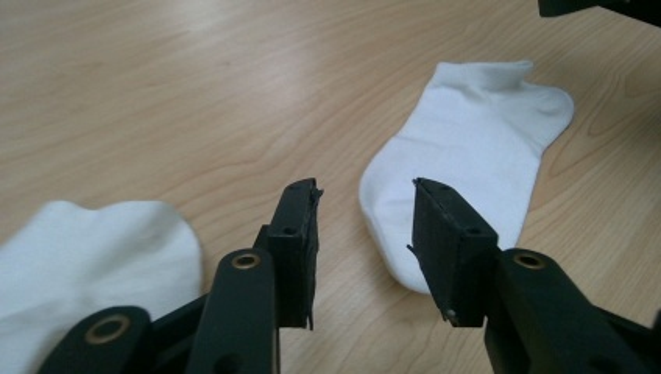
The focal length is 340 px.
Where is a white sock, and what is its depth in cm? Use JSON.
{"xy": [487, 120], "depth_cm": 21.6}
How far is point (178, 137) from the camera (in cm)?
20.5
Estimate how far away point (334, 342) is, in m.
0.136
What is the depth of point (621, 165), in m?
0.193
